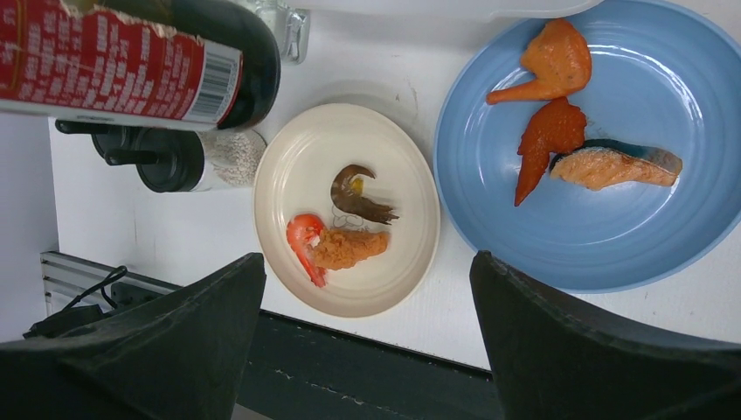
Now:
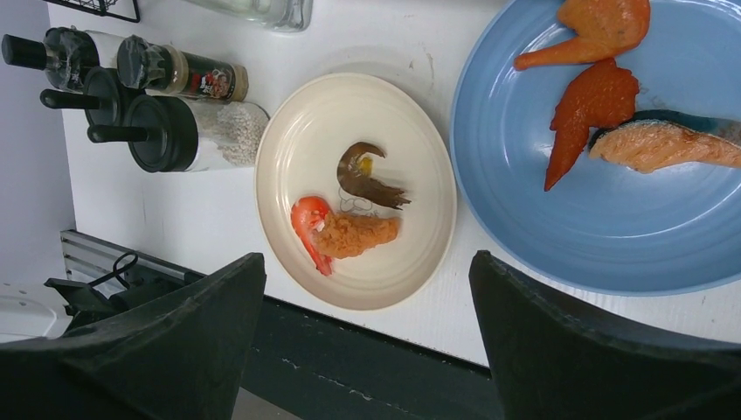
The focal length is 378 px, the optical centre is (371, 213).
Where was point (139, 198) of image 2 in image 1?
[130, 217]
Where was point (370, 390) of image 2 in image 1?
[362, 395]
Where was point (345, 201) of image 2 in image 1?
[338, 218]
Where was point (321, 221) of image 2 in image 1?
[315, 237]
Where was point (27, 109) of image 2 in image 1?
[13, 131]
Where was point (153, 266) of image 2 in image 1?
[143, 285]
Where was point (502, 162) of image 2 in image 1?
[478, 182]
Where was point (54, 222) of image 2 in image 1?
[35, 244]
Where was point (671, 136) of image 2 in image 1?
[613, 161]
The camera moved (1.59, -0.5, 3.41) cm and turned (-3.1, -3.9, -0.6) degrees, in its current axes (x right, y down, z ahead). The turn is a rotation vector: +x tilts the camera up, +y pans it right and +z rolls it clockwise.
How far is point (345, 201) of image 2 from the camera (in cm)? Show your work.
Same point in image 1: (338, 218)
Lens distortion: small
Corrected for the turn = (338, 218) rotated by (3.1, 3.9, 0.6) degrees = (364, 197)
Shift in x = 364 - 345 = 19 px
Pixels from centre = 364 - 371 = -7 px
Depth = (focal length · move right - pixels from centre · move ahead) / shift = (378 · 1.59 - (-7) · 3.41) / 19 = (601.02 - (-23.87)) / 19 = 624.89 / 19 = 32.9 cm
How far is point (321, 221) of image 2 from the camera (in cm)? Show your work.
Same point in image 1: (315, 237)
Lens distortion: small
Corrected for the turn = (315, 237) rotated by (3.1, 3.9, 0.6) degrees = (341, 216)
Shift in x = 341 - 321 = 20 px
Pixels from centre = 341 - 371 = -30 px
Depth = (focal length · move right - pixels from centre · move ahead) / shift = (378 · 1.59 - (-30) · 3.41) / 20 = (601.02 - (-102.3)) / 20 = 703.32 / 20 = 35.2 cm
